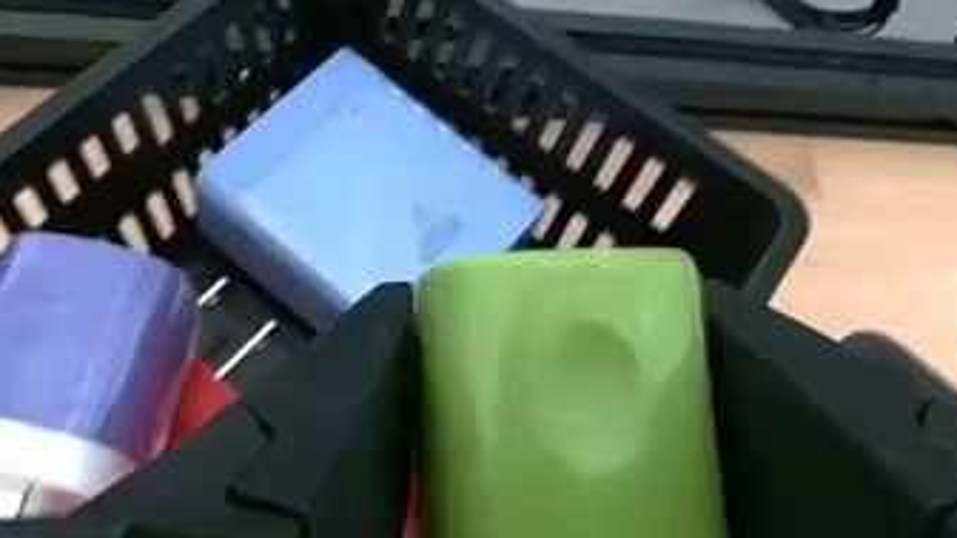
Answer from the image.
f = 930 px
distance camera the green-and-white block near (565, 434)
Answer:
8.3 cm
